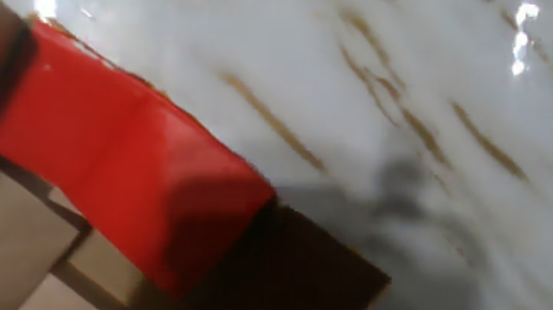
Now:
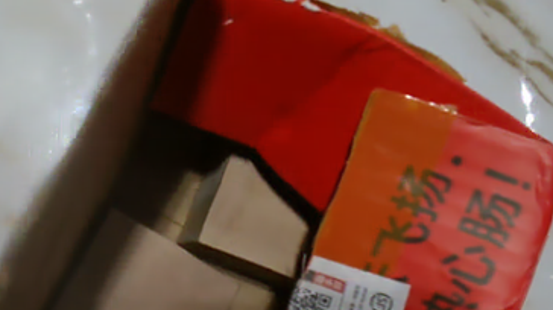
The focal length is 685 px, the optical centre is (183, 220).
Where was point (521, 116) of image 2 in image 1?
[361, 122]
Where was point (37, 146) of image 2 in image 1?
out of view
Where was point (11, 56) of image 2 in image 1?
out of view
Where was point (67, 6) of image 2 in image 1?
out of view
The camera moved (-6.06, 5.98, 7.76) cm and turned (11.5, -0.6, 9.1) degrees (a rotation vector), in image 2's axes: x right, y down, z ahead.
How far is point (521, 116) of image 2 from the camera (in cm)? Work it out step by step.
In image 1: (361, 122)
Lens distortion: small
Corrected for the turn = (361, 122) rotated by (-11.5, 0.6, -9.1) degrees = (360, 232)
Shift in x = 360 - 521 = -161 px
Pixels from centre = 360 - 183 = 177 px
Depth = (focal length * move right - pixels from centre * move ahead) / shift = (685 * (-6.06) - 177 * 7.76) / (-161) = (-4151.1 - 1373.52) / (-161) = -5524.62 / (-161) = 34.3 cm
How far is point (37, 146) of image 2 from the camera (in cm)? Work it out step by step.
In image 1: out of view, so can't triangulate
Estimated depth ~ 32.3 cm
